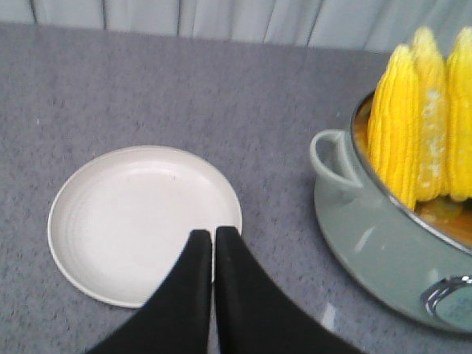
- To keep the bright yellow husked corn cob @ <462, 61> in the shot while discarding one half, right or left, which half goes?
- left
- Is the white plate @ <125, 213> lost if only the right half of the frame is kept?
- yes
